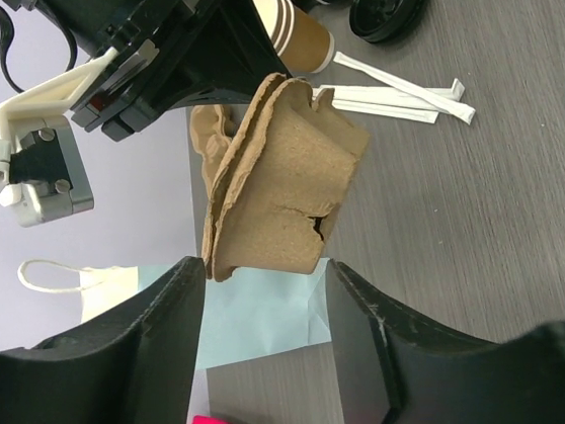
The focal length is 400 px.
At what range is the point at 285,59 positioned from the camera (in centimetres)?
51.9

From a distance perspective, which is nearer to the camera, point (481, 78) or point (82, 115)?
point (82, 115)

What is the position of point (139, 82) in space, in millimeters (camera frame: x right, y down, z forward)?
(-63, -57, 175)

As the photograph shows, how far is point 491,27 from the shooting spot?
0.40m

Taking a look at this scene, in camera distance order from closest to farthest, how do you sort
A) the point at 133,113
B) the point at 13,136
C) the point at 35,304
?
the point at 13,136 → the point at 133,113 → the point at 35,304

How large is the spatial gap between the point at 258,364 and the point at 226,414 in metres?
0.15

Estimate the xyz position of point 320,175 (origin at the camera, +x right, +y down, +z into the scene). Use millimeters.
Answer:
(16, -16, 175)

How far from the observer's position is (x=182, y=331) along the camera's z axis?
0.11m

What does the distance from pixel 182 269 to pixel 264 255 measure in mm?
65

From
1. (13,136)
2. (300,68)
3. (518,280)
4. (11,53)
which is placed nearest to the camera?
(13,136)

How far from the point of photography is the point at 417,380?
60 millimetres

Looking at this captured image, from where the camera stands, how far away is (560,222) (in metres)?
0.34

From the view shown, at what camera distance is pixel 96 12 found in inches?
6.58

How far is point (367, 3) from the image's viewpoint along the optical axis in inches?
19.00

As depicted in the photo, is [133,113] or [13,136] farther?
[133,113]

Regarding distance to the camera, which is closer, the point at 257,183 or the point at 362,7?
the point at 257,183

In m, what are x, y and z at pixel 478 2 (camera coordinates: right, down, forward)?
(0.200, -0.214, 0.411)

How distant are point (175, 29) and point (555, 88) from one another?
338mm

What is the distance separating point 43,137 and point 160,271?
0.25 meters

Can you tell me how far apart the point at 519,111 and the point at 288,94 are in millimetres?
303

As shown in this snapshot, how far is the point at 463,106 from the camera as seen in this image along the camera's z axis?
0.40 meters

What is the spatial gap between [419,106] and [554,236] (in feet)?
0.63

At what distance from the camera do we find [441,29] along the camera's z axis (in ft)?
1.44
